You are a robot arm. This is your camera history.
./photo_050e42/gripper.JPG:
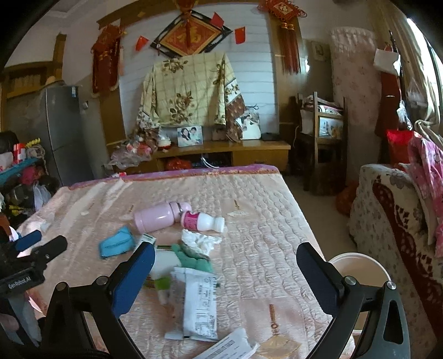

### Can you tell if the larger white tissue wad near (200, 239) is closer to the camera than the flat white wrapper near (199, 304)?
No.

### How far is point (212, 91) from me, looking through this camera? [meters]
1.399 m.

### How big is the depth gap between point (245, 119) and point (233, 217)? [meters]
1.136 m.

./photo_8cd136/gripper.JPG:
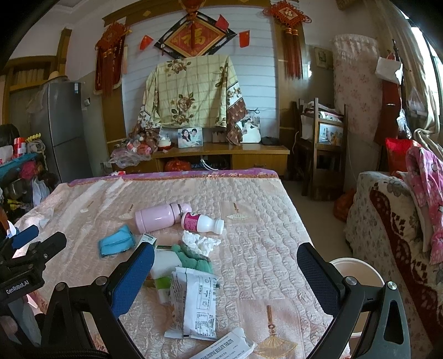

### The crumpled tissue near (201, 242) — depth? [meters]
0.385 m.

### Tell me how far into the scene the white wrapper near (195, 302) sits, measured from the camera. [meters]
0.221 m.

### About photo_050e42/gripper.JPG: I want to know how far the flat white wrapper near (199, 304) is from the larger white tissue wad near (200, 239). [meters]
0.171 m.

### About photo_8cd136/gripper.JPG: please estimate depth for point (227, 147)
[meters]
1.565 m.

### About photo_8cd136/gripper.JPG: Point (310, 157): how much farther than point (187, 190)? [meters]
0.626 m.

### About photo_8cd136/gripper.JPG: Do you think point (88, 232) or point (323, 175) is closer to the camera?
Point (88, 232).

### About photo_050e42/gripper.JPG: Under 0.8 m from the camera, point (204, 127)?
No.

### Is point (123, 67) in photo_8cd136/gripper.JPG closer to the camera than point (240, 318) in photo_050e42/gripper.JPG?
No.

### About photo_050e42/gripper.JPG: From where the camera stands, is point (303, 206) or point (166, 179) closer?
Point (166, 179).

